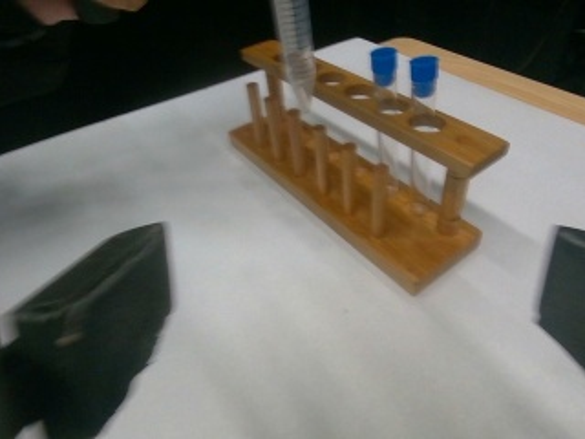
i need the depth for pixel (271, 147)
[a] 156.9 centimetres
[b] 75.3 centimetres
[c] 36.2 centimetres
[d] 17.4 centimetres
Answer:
c
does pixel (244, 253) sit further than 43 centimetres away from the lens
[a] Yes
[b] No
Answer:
b
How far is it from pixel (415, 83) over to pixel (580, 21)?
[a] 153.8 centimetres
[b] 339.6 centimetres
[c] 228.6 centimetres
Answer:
a
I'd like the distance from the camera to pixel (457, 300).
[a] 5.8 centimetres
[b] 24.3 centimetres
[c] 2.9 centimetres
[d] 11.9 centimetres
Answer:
b
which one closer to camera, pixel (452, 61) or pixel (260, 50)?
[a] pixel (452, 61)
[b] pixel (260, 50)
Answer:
b
